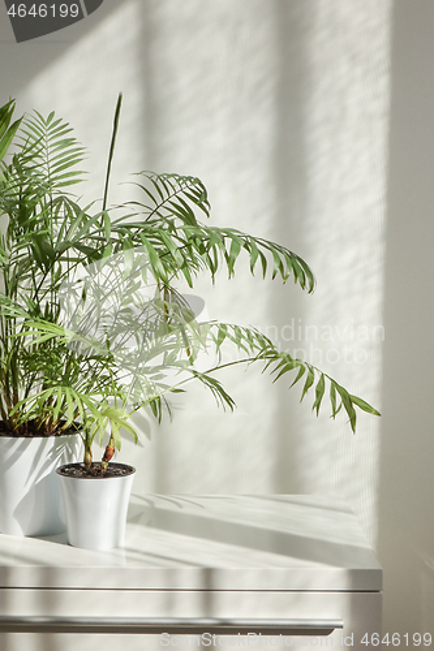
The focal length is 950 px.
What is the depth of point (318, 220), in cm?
171.4
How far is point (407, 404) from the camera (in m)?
1.719
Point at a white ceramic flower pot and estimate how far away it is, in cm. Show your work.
Pixel: (97, 508)
Opposite edges: (93, 548), (111, 464)
Span in pixels = sqrt((111 - 93)^2 + (548 - 464)^2) = 86 px
Real span: about 12.5 cm
Distance from the camera = focal length * real span / span in pixels = 950 * 12.5 / 86 = 138.1 cm
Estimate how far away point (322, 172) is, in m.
1.709
